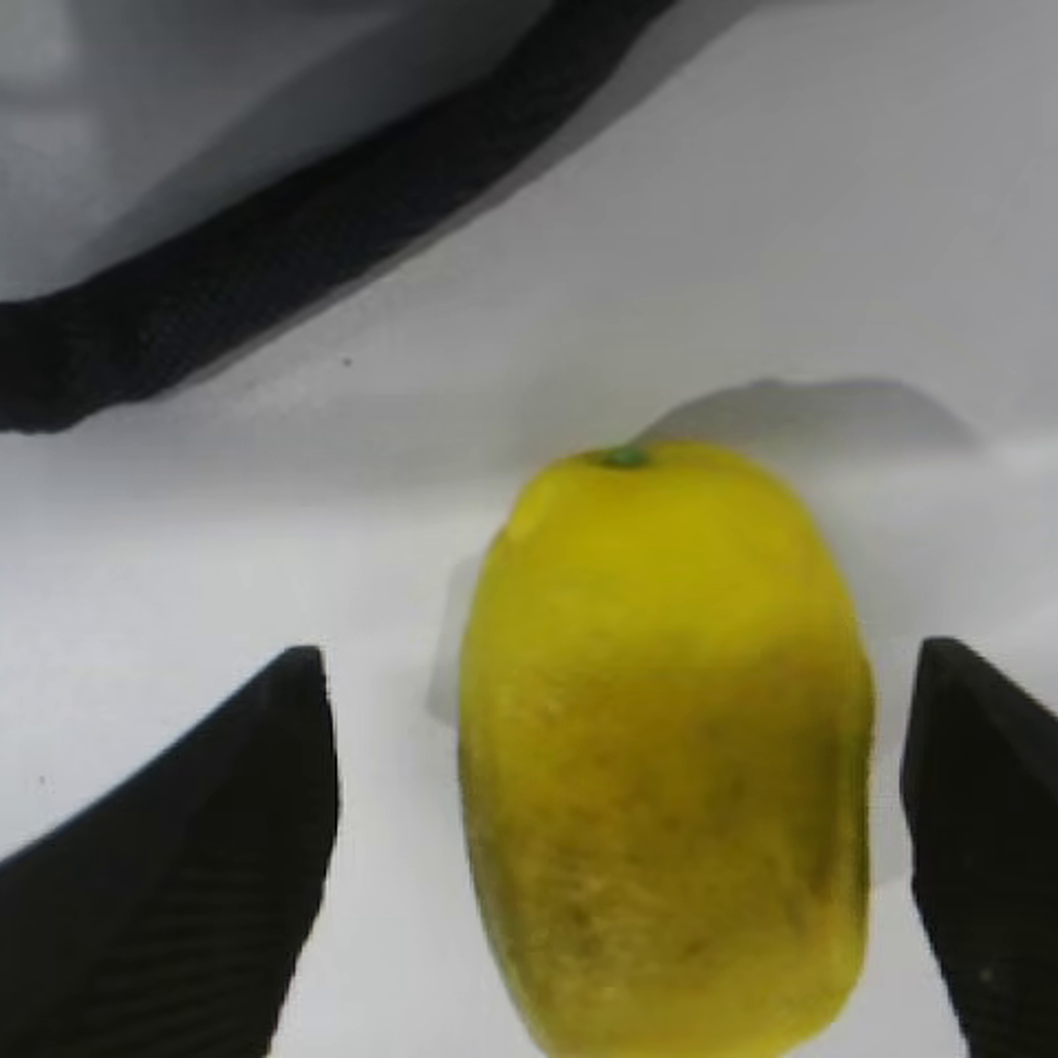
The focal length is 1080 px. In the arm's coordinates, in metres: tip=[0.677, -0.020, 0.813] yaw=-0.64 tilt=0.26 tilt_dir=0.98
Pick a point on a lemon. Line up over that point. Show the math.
Lemon: pixel (664, 739)
Going straight down, the gripper lands at: (613, 716)
Offset right in the image ≈ 0.005 m
Offset up in the image ≈ 0.001 m
Image right, in the arm's axes = (cos(yaw), sin(yaw)) = (cos(-0.64), sin(-0.64)) = (0.802, -0.597)
Image up, in the arm's axes = (-sin(yaw), cos(yaw)) = (0.597, 0.802)
Move = offset right * image right + offset up * image up = 0.005 * (0.802, -0.597) + 0.001 * (0.597, 0.802) = (0.005, -0.002) m
Goal = tip + move = (0.677, -0.020) + (0.005, -0.002) = (0.682, -0.022) m
Length of the move = sqrt(0.005^2 + (-0.002)^2) = 0.005 m
Lined up before moving (within 0.02 m)? 0.005 < 0.02, so yes
